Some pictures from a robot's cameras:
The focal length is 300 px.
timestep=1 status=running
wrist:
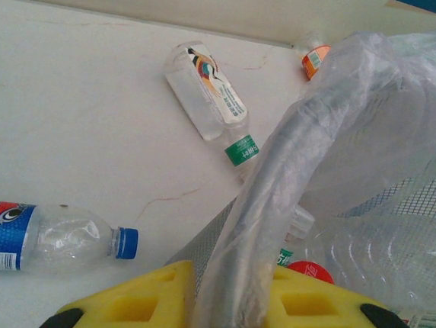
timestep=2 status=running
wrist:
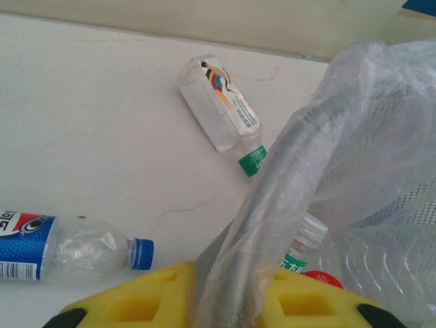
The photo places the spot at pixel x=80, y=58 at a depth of 41.3 centimetres.
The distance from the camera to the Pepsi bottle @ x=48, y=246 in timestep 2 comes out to 25.3 centimetres.
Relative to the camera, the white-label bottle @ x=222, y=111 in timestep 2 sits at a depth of 39.0 centimetres.
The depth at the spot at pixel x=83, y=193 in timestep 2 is 33.6 centimetres.
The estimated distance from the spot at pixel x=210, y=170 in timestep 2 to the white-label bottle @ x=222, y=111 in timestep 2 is 8.1 centimetres.
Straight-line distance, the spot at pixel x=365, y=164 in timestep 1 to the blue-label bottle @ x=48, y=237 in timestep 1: 26.4 centimetres.
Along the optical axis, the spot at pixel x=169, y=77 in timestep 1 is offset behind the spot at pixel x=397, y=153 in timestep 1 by 20.6 centimetres.
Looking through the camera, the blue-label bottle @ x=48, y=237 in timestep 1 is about 25.7 centimetres away.
